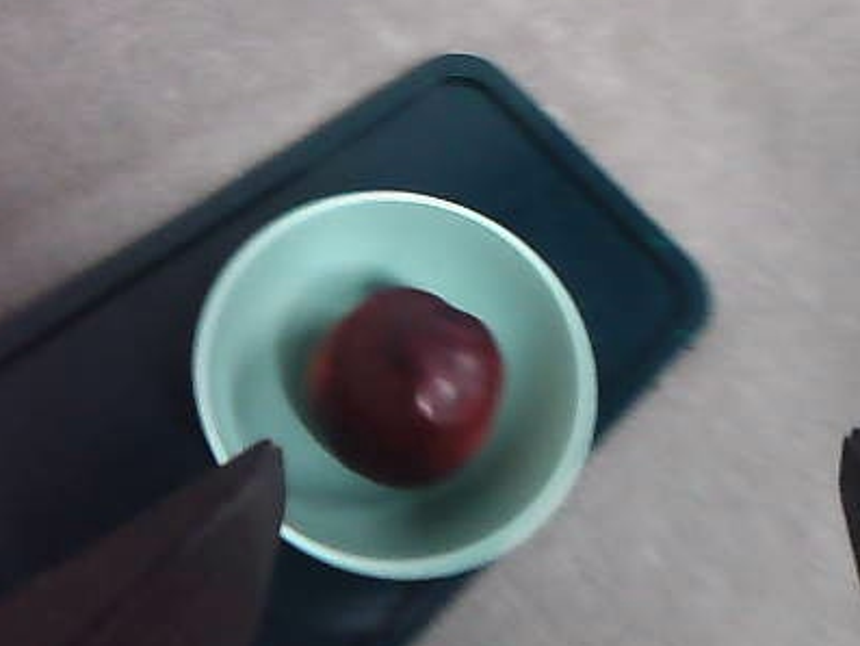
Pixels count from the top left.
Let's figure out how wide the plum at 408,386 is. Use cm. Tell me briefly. The width across the plum at 408,386 works out to 6.2 cm.
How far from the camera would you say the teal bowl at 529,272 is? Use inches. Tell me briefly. In this image, the depth of the teal bowl at 529,272 is roughly 13.4 in.
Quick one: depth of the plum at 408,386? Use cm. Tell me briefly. The camera is separated from the plum at 408,386 by 30.3 cm.
